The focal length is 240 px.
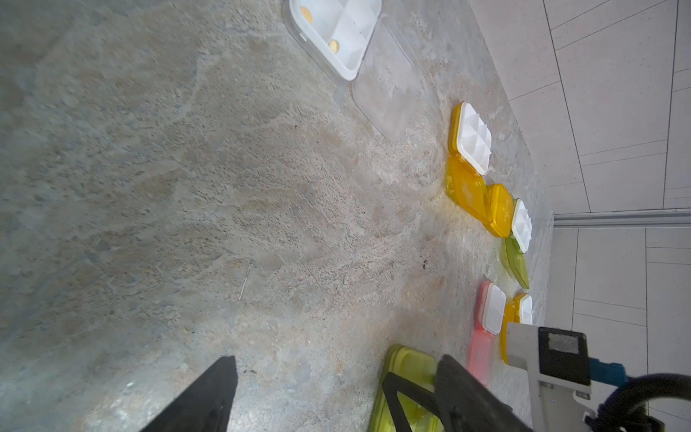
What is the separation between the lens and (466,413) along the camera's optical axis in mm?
73

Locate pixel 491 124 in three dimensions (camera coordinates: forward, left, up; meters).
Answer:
(0.403, -0.262, 0.161)

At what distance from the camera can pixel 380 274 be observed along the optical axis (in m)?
0.224

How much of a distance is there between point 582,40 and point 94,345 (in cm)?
64.3

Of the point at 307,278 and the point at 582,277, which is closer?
the point at 307,278

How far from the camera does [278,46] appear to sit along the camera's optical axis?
0.165 m

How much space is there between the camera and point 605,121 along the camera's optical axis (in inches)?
18.10

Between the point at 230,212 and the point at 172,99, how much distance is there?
0.202ft

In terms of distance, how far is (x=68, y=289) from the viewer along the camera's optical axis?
102 mm

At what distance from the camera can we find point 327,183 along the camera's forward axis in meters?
0.188

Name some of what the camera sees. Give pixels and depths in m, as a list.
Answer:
- pink box (493, 311): 0.353 m

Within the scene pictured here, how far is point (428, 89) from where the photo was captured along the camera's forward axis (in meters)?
0.284

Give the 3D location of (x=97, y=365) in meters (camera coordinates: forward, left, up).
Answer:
(0.107, 0.106, -0.057)

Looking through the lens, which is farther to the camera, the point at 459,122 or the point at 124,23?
the point at 459,122

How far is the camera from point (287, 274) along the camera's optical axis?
16.5 cm

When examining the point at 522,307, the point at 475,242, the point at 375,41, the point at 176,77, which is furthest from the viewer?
the point at 522,307

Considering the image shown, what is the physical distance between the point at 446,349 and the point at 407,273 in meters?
0.122
